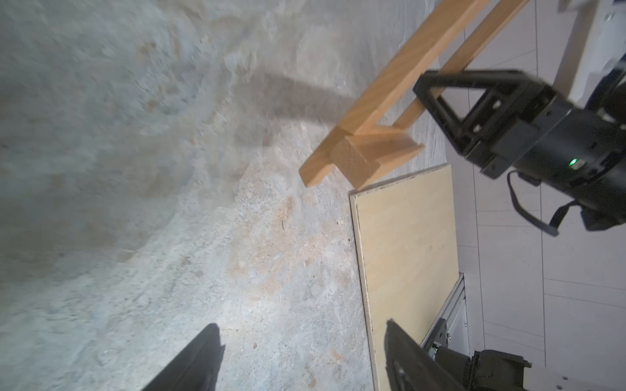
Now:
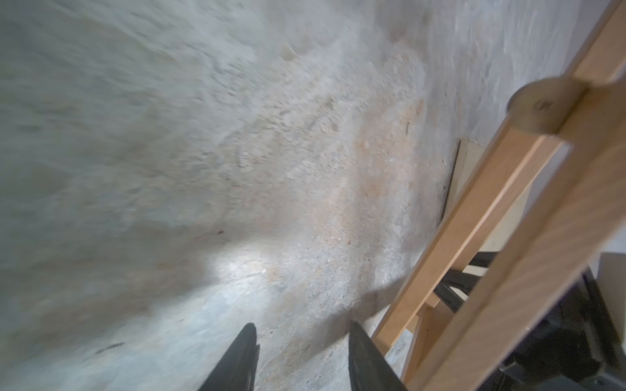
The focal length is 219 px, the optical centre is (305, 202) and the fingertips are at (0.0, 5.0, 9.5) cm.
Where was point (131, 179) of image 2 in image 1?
out of view
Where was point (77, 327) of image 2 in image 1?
out of view
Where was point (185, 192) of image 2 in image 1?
out of view
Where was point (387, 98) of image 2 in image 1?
[250, 219]
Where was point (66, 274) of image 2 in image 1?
out of view
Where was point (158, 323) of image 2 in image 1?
out of view
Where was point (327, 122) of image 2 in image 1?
[189, 275]
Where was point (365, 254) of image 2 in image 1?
[279, 343]
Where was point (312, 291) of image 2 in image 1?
out of view
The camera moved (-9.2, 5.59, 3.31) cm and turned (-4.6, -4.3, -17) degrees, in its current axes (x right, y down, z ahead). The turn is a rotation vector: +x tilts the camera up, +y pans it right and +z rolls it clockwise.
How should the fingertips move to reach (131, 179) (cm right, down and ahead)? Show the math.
In image 1: out of view, so can't triangulate
Depth ≈ 8.2 cm
Right of the camera = (x - centre x) · depth / focal length = (131 - 305) · 8.2 / 219 = -6.5 cm
Down from the camera = (y - centre y) · depth / focal length = (179 - 202) · 8.2 / 219 = -0.9 cm
Offset = (right, down, depth) - fingertips = (-6.5, -0.9, 8.2) - (0.0, 5.0, 9.5) = (-6.5, -5.9, -1.3) cm
If I closed now, would that point be between the fingertips? no
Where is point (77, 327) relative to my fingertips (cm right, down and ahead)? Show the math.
In image 1: out of view, so can't triangulate
Depth ≈ 8.2 cm
Right of the camera ≈ -8.6 cm
Down from the camera ≈ 4.4 cm
Offset = (right, down, depth) - fingertips = (-8.6, 4.4, 8.2) - (0.0, 5.0, 9.5) = (-8.6, -0.6, -1.3) cm
If I closed now, would that point be between the fingertips? no
